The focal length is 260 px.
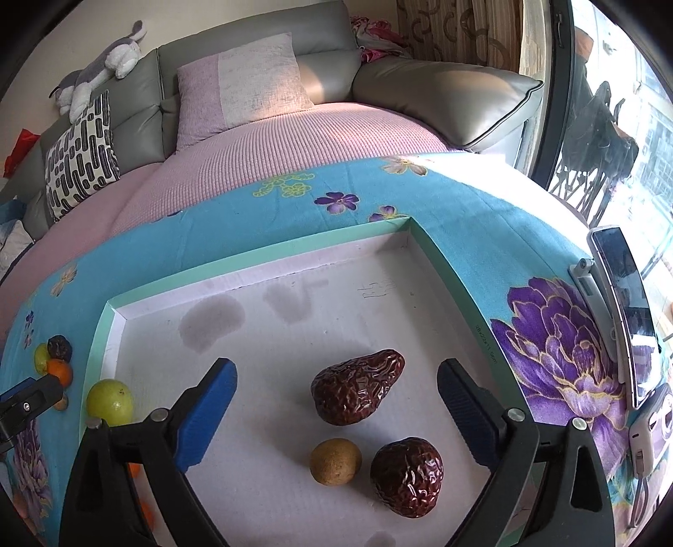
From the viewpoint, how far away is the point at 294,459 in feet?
0.395

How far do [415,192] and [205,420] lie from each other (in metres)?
0.287

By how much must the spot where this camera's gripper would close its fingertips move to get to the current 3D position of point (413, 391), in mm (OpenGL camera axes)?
(45, -24, -10)

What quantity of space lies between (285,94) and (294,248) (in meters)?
0.613

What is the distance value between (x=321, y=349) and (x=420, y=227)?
0.114m

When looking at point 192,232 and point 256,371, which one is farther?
point 192,232

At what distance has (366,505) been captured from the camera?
0.330 feet

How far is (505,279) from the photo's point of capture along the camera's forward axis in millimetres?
178

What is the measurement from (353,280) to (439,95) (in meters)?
0.487

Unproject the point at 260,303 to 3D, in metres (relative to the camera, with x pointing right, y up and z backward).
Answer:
(-0.057, -0.011, -0.190)

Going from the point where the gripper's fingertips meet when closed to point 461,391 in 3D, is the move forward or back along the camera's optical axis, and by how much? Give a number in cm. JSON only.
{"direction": "back", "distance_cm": 4.6}

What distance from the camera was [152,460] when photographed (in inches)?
1.70

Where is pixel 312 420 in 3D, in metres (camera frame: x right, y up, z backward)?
(-0.013, -0.075, -0.135)

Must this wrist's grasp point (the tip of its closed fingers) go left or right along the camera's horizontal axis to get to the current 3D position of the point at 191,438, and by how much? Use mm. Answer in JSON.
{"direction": "left", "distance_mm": 47}

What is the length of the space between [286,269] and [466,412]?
16.4 centimetres

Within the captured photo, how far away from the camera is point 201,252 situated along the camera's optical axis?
0.243 metres

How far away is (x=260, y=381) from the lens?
15.2cm

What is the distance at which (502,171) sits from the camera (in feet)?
1.000

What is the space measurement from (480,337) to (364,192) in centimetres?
20.6

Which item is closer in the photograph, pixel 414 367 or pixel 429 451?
pixel 429 451

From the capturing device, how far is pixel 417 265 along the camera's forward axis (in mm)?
196

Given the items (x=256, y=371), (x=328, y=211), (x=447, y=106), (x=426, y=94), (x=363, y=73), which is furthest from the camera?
(x=363, y=73)

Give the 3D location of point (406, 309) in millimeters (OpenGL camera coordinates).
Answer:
(49, -14, -175)

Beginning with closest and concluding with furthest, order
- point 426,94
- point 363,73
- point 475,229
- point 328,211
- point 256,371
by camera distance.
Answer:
point 256,371
point 475,229
point 328,211
point 426,94
point 363,73

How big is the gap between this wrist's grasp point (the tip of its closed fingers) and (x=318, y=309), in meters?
0.059

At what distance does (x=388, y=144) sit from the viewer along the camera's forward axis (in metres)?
0.397

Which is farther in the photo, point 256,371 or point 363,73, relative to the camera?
point 363,73
